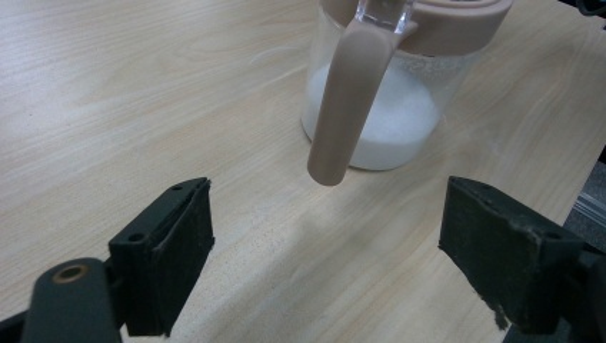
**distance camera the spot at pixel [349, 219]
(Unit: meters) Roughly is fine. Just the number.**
0.16

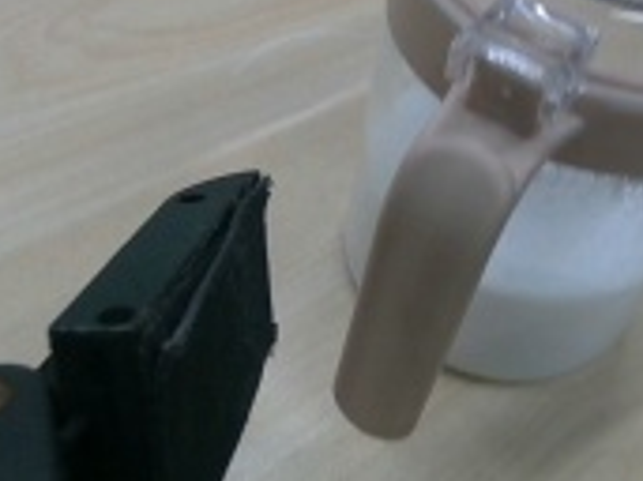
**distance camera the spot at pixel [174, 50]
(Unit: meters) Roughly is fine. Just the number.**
0.26

